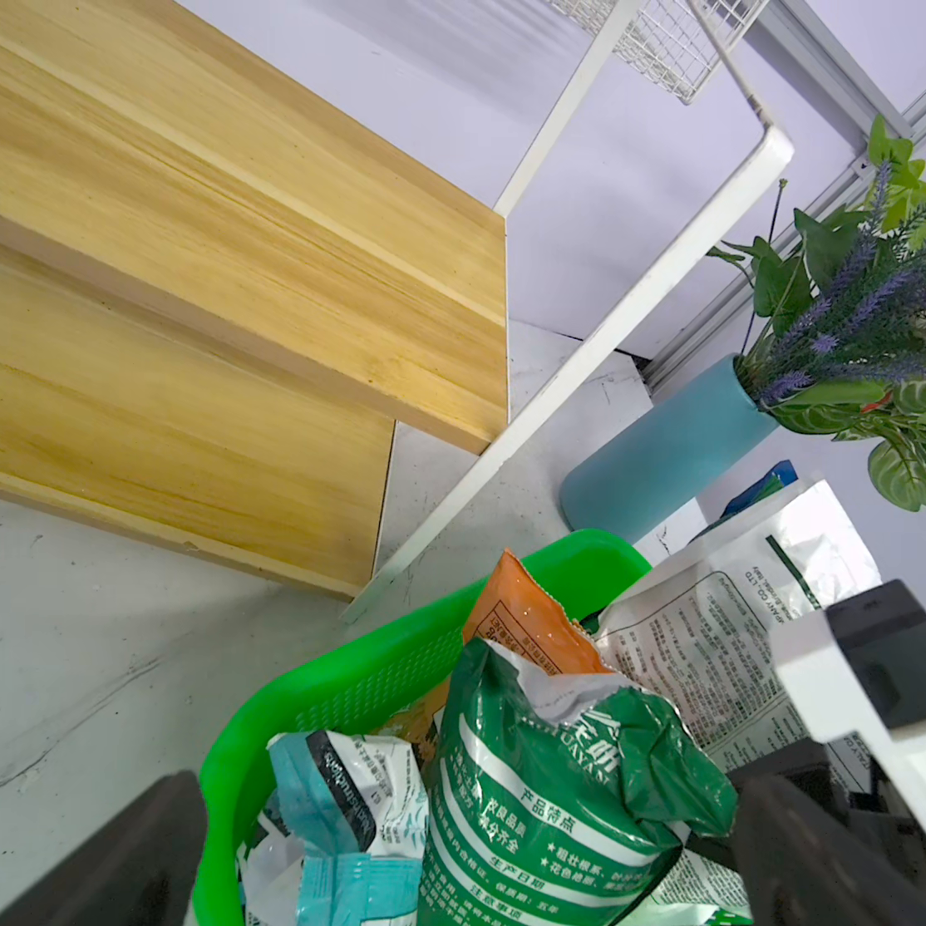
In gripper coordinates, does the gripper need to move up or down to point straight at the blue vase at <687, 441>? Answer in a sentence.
For pointing at the blue vase at <687, 441>, the required vertical shift in the gripper's own frame is down.
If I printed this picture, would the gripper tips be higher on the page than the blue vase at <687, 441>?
No.
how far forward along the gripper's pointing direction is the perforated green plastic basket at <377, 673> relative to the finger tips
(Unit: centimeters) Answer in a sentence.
Counting only the direction the gripper points, the perforated green plastic basket at <377, 673> is ahead of the jaw tips by 17.3 centimeters.
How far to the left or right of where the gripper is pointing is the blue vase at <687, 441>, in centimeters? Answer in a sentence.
Seen from the wrist camera, the blue vase at <687, 441> is offset from the fingertips by 18.3 centimeters to the right.
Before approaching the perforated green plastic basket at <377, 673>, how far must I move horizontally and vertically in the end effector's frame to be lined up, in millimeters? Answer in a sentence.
Aligning the claw with the perforated green plastic basket at <377, 673> in the end effector's frame takes 57 millimeters to the left and 138 millimeters down.
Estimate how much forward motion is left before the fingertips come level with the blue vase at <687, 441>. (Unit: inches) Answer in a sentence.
The remaining forward travel before the fingers are even with the blue vase at <687, 441> is 15.6 inches.
